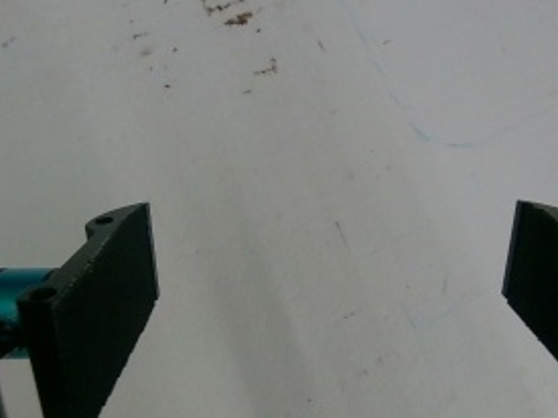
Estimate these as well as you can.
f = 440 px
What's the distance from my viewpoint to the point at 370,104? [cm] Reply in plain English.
The camera sees the point at 370,104 at a depth of 24.1 centimetres.
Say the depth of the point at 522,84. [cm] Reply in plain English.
Seen from the camera, the point at 522,84 lies at a depth of 25.9 centimetres.
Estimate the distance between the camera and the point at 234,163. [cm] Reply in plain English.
The point at 234,163 sits 22.4 centimetres from the camera.
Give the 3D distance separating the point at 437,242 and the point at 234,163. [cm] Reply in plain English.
As the crow flies, the point at 437,242 to the point at 234,163 is 11.3 centimetres.
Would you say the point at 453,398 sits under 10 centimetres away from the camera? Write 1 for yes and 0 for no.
0
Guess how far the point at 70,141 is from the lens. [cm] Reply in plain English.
Measured from the camera, the point at 70,141 is 21.5 centimetres away.
